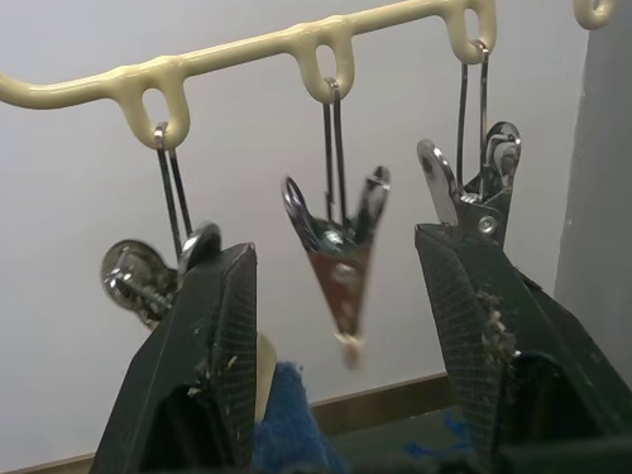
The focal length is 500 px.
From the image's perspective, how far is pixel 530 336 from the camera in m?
0.067

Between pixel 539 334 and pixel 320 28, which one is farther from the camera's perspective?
pixel 320 28

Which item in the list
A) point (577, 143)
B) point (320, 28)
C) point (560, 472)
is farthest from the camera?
point (577, 143)

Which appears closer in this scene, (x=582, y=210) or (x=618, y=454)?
(x=618, y=454)

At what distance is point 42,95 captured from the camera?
143 millimetres

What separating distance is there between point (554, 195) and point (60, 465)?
1024mm

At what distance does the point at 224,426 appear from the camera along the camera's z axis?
6.9 centimetres

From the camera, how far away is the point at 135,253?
14.0 cm

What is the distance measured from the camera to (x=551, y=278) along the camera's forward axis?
94.9 cm

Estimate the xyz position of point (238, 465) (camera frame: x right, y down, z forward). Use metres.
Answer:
(-0.011, 0.033, 0.072)

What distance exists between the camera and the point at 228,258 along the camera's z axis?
9.9 cm

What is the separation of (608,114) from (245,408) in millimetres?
844

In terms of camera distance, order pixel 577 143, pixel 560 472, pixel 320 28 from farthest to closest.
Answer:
pixel 577 143
pixel 320 28
pixel 560 472

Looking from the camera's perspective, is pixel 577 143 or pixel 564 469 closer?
pixel 564 469

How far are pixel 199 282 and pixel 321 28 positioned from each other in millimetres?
116

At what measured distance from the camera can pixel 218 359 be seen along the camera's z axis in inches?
2.75

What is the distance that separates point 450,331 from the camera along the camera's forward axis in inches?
3.38

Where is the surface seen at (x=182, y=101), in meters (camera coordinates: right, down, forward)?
(-0.044, -0.045, 0.161)

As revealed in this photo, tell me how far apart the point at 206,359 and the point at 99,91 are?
113 mm

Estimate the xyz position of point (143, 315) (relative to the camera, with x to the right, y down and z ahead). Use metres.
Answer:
(-0.047, 0.021, 0.134)

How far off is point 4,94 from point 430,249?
128 mm

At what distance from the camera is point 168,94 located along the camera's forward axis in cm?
15.7

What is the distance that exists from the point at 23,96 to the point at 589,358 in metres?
0.155
